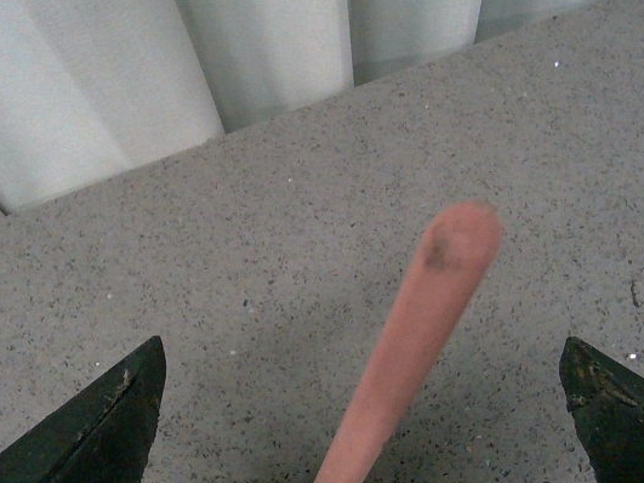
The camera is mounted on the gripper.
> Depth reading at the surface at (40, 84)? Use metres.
0.267
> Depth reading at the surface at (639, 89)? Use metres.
0.330
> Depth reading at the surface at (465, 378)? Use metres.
0.243
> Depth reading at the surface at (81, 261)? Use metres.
0.299
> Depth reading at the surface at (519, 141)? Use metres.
0.316
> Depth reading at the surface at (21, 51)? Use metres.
0.248
